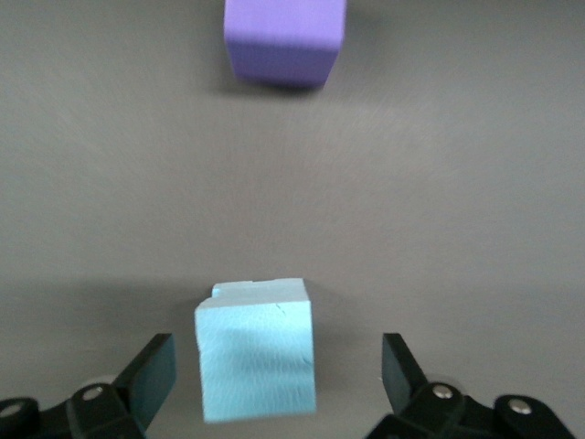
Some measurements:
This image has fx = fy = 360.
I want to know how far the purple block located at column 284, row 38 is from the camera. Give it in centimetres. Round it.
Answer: Close to 20 cm.
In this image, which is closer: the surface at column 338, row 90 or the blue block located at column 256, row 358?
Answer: Going with the blue block located at column 256, row 358.
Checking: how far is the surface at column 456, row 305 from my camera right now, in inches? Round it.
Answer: I'd estimate 11 in.
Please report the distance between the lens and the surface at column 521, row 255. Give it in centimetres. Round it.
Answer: Roughly 27 cm.
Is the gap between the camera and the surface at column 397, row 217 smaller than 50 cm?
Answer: yes
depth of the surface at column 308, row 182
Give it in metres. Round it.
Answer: The camera is 0.26 m from the surface at column 308, row 182.
